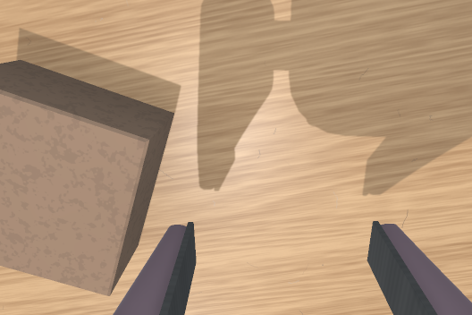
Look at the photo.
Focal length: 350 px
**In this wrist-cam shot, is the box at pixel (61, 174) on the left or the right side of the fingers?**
left

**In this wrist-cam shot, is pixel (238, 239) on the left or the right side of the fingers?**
left

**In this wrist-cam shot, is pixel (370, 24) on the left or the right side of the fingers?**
right

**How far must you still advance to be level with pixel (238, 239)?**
around 3.0 centimeters

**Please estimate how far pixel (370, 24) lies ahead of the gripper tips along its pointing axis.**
around 2.6 centimeters

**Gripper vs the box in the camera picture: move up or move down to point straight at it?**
up

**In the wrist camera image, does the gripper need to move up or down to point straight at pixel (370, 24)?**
up

